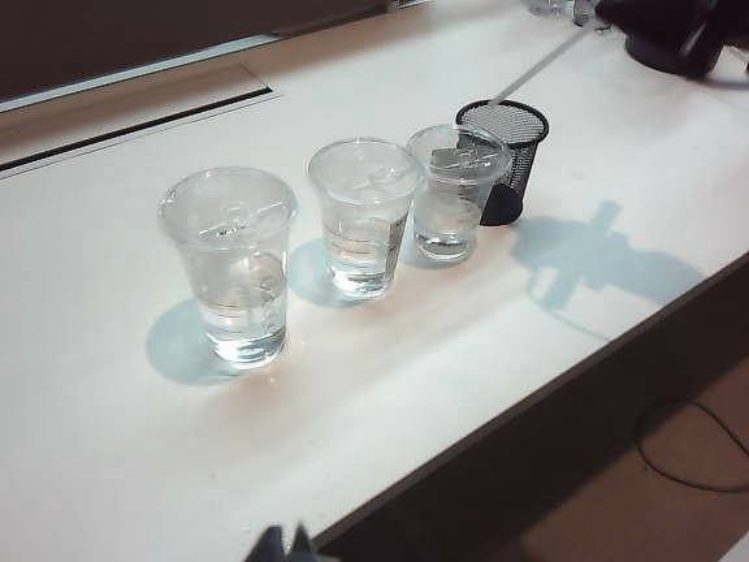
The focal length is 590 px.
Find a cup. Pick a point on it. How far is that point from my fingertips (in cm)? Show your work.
Where the fingertips would meet: at (286, 550), depth ~ 9.5 cm
Cup: at (226, 217), depth ~ 40.5 cm
Forward = object depth - fingertip depth = 40.5 - 9.5 = 31.0 cm
Right of the fingertips ~ -7.1 cm
Down from the fingertips ~ -10.4 cm
Straight-line distance = sqrt(forward**2 + right**2 + down**2) = sqrt(31.0**2 + (-7.1)**2 + (-10.4)**2) = 33.5 cm
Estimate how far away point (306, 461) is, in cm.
44.2
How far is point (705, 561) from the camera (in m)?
1.10
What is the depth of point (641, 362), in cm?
142.4
